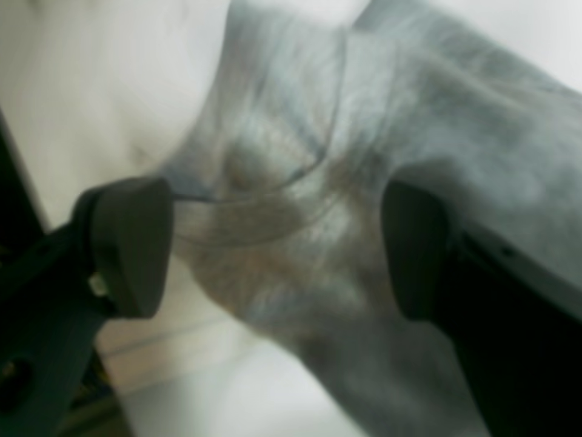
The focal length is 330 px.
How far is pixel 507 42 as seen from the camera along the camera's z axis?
0.551 ft

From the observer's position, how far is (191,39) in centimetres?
22.7

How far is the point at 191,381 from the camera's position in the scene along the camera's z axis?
0.203 meters

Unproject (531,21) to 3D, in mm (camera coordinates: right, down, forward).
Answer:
(123, -100, 174)

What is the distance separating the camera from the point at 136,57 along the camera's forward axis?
23.7cm

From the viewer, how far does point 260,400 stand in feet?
0.628

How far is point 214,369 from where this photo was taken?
0.654ft

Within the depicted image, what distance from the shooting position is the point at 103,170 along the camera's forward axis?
252mm

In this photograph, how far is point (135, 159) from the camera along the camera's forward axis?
24.4cm

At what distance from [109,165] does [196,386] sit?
0.173m

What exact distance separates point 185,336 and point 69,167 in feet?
0.560

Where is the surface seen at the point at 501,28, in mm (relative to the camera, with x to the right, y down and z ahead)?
(107, -97, 173)

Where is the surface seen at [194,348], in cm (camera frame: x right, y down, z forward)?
(-6.0, 8.0, 20.2)

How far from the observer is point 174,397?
0.675 ft
